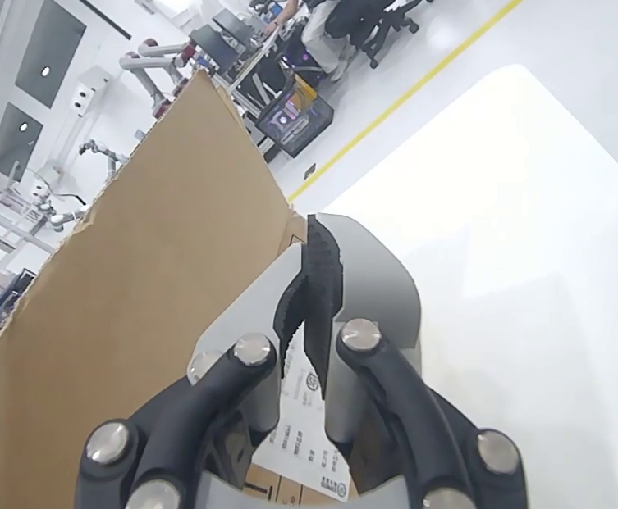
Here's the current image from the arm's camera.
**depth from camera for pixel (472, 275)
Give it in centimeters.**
About 40.1 cm

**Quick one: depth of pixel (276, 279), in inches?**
About 4.4 in

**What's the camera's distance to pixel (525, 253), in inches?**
About 14.3 in

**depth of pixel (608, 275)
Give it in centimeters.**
About 29.1 cm

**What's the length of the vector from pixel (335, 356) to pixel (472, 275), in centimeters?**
About 35.3 cm

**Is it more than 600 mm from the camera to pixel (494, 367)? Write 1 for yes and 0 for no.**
0

